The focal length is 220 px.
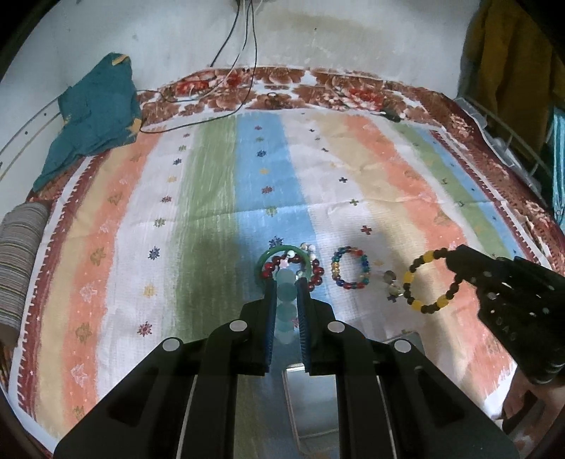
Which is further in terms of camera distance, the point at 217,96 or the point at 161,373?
the point at 217,96

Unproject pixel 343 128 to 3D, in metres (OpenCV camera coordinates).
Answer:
(0.163, -0.298, 0.555)

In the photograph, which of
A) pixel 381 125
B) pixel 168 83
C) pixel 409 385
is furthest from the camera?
pixel 168 83

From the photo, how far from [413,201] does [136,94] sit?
108.2 centimetres

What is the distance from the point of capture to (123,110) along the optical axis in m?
0.507

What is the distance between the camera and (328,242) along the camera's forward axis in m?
0.320

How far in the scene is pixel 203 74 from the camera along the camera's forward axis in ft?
2.222

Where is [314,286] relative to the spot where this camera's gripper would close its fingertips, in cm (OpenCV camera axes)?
(3.8, 3.5, 15.0)

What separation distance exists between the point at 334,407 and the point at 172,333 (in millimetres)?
210

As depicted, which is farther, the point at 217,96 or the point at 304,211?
the point at 217,96

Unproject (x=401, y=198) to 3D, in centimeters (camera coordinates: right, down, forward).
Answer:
(23.0, -6.8, 38.7)

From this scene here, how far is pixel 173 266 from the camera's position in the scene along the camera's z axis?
10.94 inches

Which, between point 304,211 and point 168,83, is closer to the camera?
point 304,211

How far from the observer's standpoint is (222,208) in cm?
35.1

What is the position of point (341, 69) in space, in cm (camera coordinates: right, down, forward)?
(24.9, -74.1, 75.4)

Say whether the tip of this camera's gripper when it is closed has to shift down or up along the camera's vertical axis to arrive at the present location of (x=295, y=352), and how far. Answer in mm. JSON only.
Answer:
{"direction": "down", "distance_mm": 104}

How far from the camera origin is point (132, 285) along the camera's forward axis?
250mm

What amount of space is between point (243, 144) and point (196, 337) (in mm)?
414

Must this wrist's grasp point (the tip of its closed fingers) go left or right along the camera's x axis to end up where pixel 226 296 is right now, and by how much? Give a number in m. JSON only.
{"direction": "left", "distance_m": 0.077}

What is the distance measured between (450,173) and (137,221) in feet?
2.592

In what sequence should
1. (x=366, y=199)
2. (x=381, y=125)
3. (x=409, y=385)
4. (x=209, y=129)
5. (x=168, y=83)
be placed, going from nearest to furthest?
(x=409, y=385)
(x=366, y=199)
(x=209, y=129)
(x=381, y=125)
(x=168, y=83)

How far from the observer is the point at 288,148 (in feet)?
1.530

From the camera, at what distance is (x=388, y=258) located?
1.008 feet

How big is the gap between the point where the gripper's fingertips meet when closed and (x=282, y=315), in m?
0.017

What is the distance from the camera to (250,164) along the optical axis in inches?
16.75

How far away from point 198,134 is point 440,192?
632 millimetres

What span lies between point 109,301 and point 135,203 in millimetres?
197
